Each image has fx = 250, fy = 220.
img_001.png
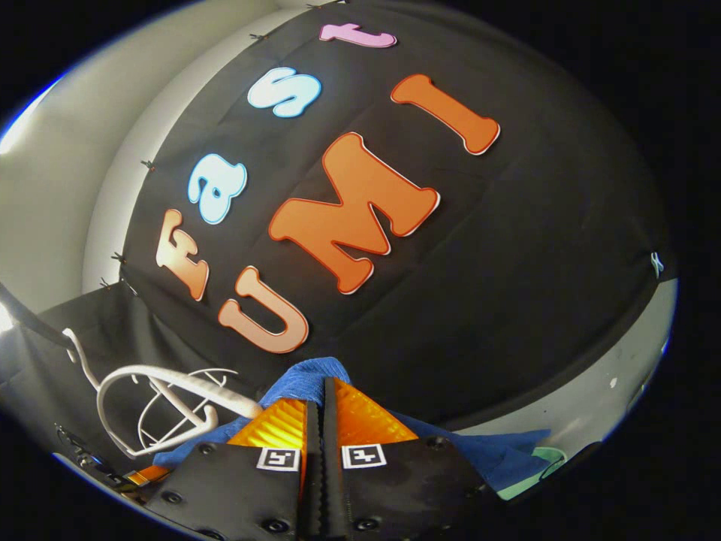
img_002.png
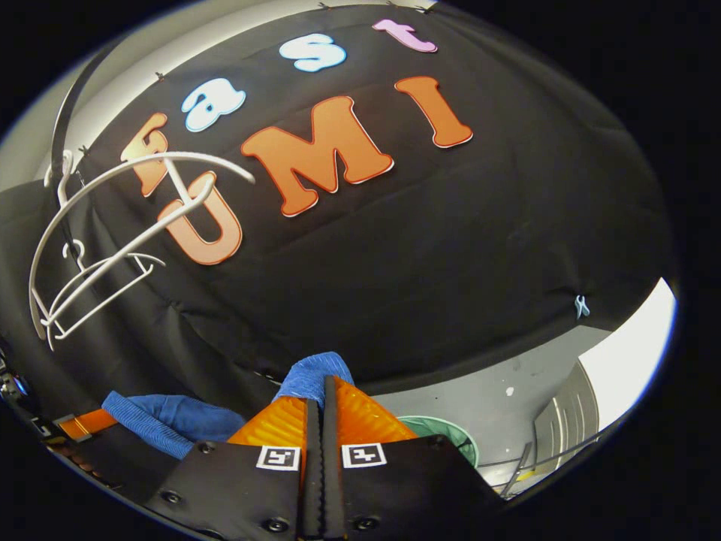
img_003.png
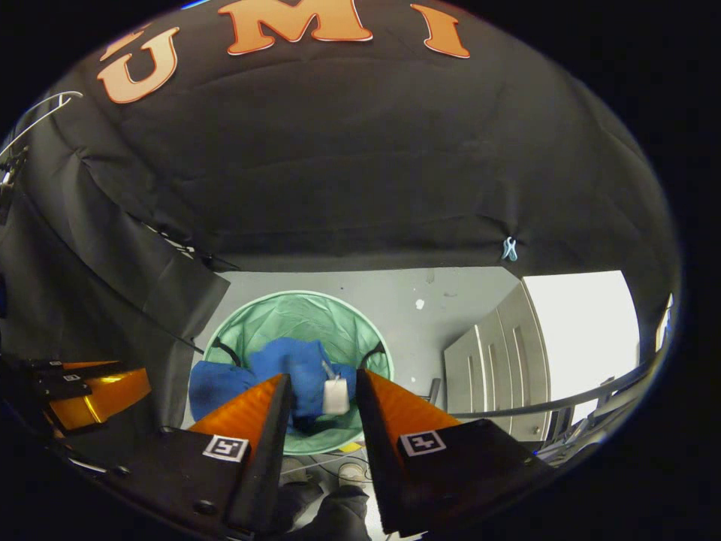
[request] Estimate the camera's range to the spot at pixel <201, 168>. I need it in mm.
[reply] Roughly 559 millimetres
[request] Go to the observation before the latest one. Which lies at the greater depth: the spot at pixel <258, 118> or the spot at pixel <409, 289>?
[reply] The spot at pixel <409, 289>
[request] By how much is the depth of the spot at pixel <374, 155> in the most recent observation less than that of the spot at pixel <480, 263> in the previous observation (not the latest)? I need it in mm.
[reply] 151 millimetres
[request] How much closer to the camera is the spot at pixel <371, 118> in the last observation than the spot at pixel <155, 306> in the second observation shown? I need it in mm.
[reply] 227 millimetres
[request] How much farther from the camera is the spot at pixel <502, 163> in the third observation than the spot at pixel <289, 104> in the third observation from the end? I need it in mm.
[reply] 214 millimetres
